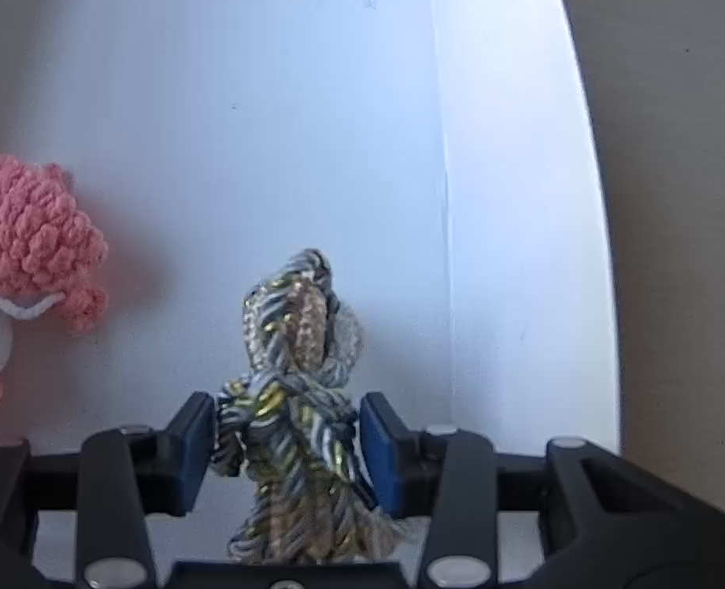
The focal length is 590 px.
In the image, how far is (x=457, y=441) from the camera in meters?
0.097

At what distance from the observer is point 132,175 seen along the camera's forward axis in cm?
22.8

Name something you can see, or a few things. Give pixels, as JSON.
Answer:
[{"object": "braided rope toy", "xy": [291, 401]}]

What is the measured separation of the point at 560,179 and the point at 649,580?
11.1 cm

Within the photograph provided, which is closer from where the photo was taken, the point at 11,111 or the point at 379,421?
the point at 379,421

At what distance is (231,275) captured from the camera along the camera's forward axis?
22.6 centimetres

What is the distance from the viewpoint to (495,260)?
193 millimetres

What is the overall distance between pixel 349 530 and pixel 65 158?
0.197m

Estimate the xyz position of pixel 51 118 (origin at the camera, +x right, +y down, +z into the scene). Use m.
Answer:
(-0.139, -0.079, 0.228)

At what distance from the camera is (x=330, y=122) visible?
0.813 ft

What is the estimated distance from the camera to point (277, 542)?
0.379 feet

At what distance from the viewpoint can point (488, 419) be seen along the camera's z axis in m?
0.192

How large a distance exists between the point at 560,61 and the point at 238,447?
0.411 ft

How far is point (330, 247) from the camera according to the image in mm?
236

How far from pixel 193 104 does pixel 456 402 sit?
16.8 centimetres

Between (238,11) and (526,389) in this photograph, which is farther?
(238,11)

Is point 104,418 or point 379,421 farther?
point 104,418

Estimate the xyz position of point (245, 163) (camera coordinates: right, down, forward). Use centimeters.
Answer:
(-4.9, -5.5, 23.8)
